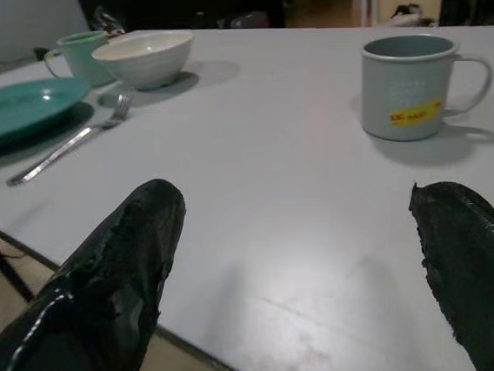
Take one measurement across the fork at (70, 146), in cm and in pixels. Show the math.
Real size ≈ 16.6 cm
Opposite edges: (22, 183), (130, 101)
Size in pixels = √((130 − 22)² + (183 − 101)²) = 136 px
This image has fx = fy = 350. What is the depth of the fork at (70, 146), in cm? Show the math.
Distance = focal length × real size / size in pixels = 350 × 16.6 / 136 = 42.7 cm
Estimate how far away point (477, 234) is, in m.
0.073
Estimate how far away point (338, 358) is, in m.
0.169
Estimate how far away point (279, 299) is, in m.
0.201
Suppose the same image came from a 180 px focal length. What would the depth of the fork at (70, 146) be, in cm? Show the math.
Distance = focal length × real size / size in pixels = 180 × 16.6 / 136 = 22.0 cm
